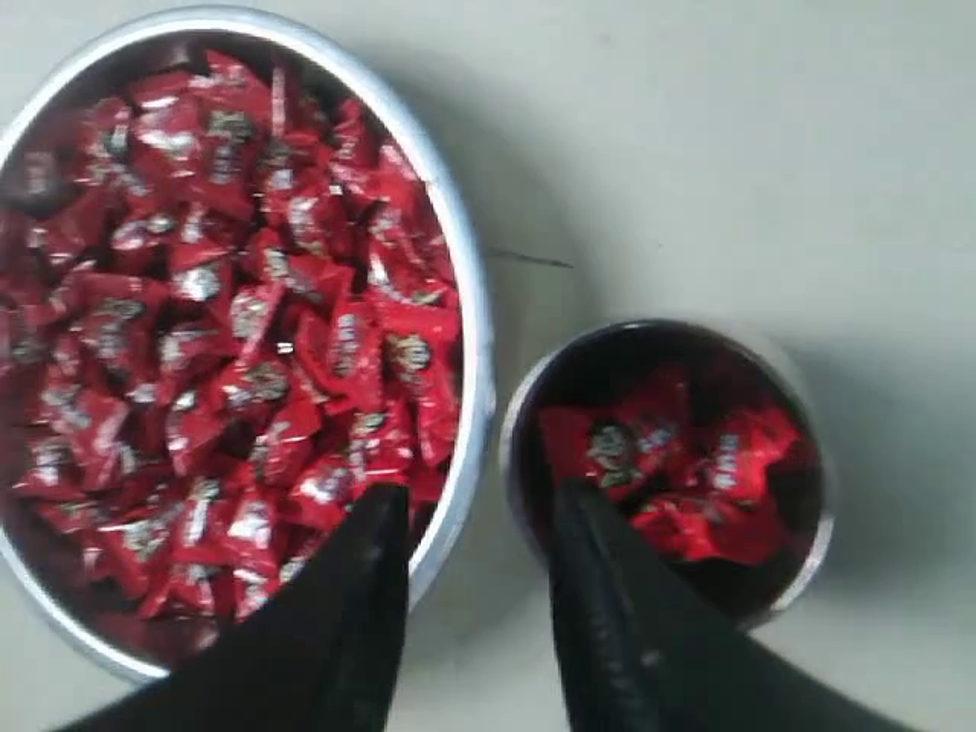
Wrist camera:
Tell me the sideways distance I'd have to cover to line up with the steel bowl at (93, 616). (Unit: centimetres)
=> left 13.9
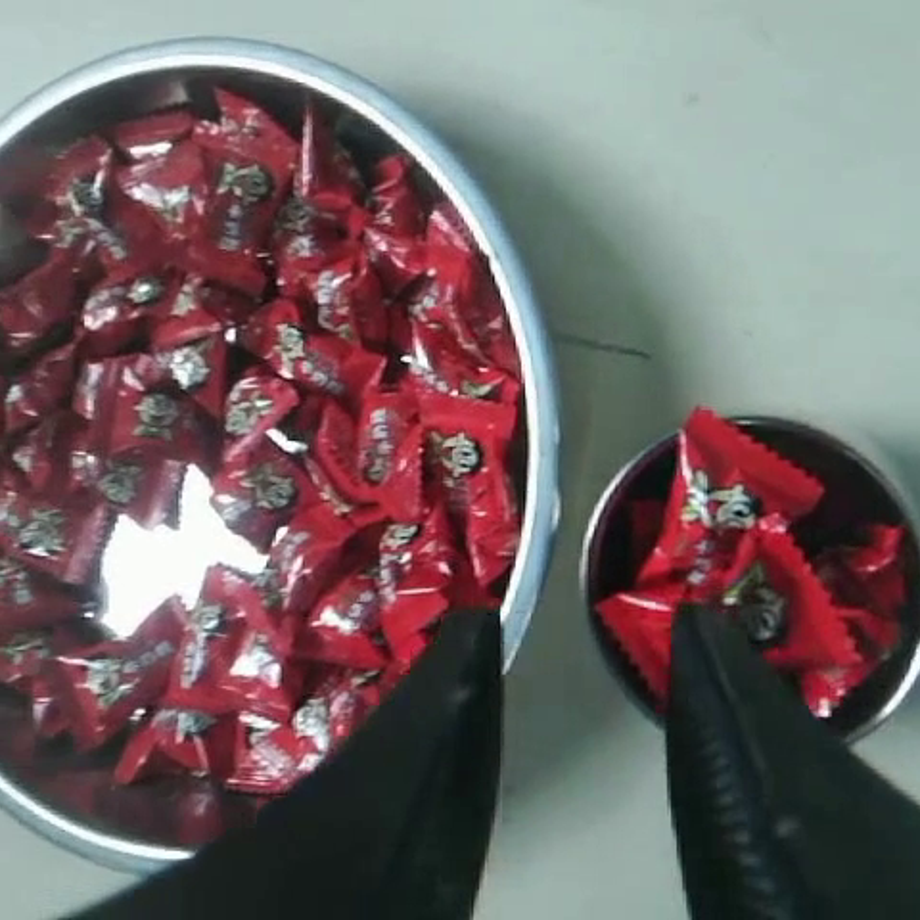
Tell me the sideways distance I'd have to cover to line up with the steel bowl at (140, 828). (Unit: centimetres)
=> left 12.5
